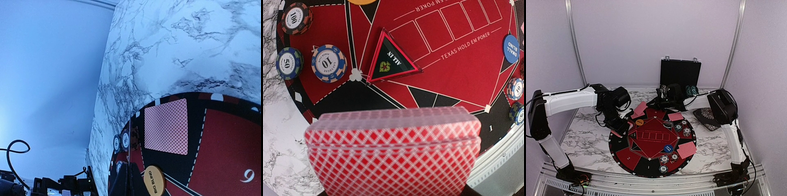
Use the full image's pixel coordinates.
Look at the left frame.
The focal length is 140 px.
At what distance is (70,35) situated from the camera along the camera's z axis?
0.515m

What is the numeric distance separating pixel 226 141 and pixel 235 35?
0.097 meters

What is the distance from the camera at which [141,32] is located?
0.890 ft

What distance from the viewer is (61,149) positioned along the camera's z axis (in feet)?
2.173

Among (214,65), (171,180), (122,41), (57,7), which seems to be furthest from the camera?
(57,7)

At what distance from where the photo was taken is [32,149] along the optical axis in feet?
1.951

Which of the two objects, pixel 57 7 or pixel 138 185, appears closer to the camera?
pixel 138 185

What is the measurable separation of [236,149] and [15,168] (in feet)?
3.183

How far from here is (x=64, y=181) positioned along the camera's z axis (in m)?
0.475

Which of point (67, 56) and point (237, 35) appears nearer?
point (237, 35)

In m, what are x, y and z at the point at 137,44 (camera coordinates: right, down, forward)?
(0.015, -0.113, 0.283)

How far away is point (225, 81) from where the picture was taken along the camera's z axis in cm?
11.0

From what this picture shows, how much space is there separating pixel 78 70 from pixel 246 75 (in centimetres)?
58.0

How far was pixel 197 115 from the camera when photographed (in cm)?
13.5

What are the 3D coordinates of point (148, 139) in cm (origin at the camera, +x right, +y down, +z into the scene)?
(2.8, 6.3, 20.8)

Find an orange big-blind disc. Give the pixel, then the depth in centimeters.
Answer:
(154, 180), 17.5 centimeters

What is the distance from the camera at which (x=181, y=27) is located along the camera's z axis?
0.549ft

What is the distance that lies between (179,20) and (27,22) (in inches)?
23.58
